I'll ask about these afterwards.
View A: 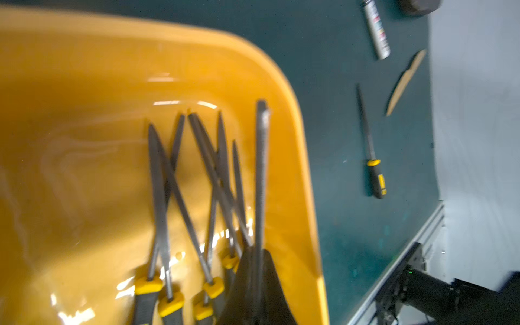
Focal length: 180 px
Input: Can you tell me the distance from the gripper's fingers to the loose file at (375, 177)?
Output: The loose file at (375, 177) is 0.258 meters away.
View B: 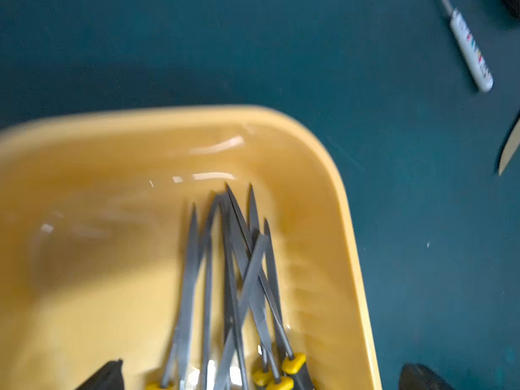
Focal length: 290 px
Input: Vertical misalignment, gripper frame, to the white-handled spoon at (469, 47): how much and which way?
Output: Target offset 0.104 meters up.
